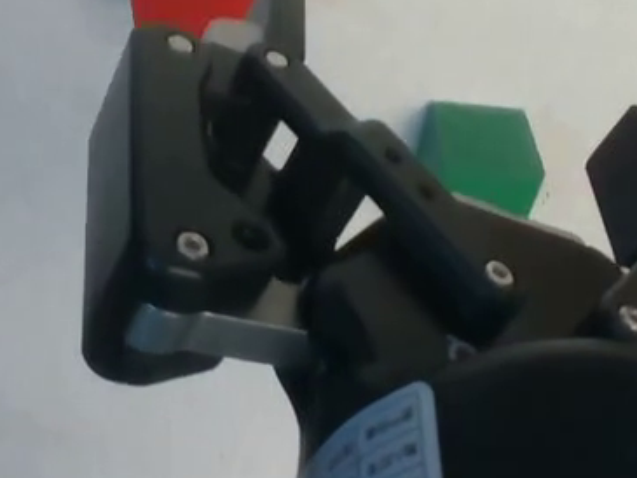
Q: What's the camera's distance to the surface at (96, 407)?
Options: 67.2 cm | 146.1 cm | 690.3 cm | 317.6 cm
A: 67.2 cm
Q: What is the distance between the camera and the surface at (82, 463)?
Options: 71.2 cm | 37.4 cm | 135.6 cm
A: 71.2 cm
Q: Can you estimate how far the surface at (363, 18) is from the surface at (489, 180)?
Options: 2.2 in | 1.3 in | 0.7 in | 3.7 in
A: 3.7 in
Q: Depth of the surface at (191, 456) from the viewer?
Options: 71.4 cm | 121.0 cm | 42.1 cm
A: 71.4 cm
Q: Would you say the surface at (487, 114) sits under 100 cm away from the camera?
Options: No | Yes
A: Yes
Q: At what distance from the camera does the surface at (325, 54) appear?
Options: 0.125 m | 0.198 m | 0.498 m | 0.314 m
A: 0.498 m
